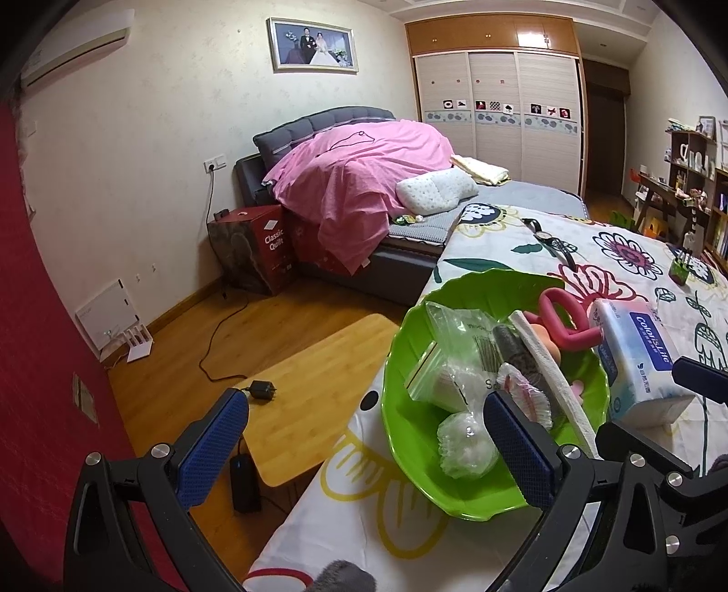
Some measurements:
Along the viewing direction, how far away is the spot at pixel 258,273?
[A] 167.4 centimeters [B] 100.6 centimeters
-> [A] 167.4 centimeters
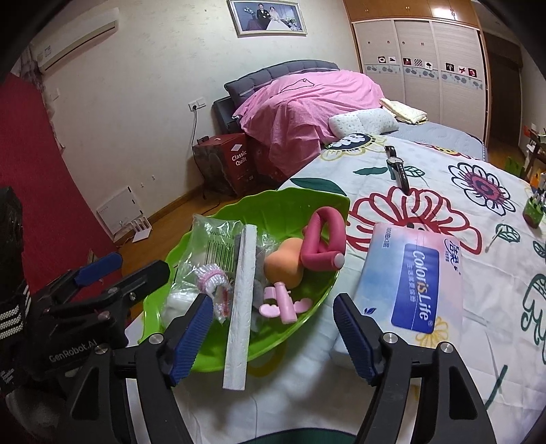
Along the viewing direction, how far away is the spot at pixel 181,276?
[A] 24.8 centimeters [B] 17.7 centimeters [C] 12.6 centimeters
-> [B] 17.7 centimeters
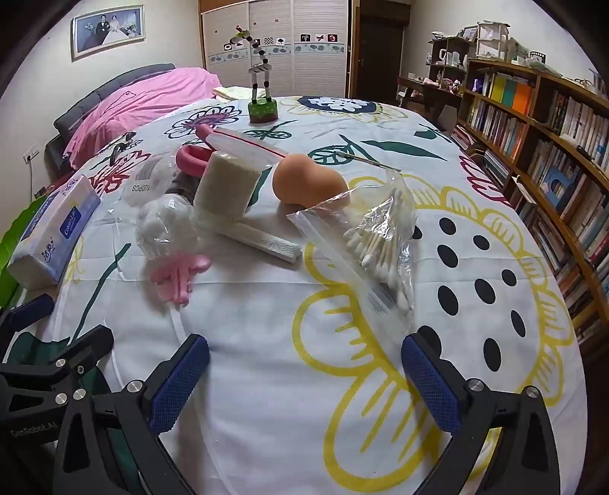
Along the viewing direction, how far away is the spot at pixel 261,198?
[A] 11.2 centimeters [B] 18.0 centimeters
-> [B] 18.0 centimeters
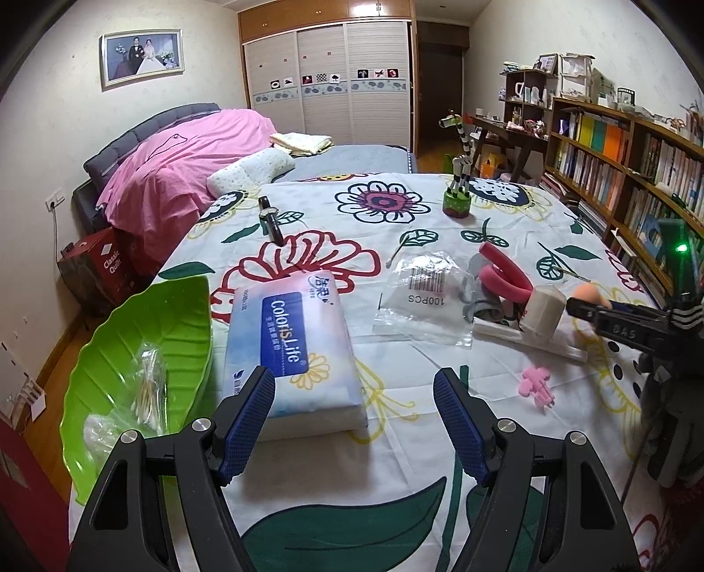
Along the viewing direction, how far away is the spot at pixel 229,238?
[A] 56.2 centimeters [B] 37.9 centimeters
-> [B] 37.9 centimeters
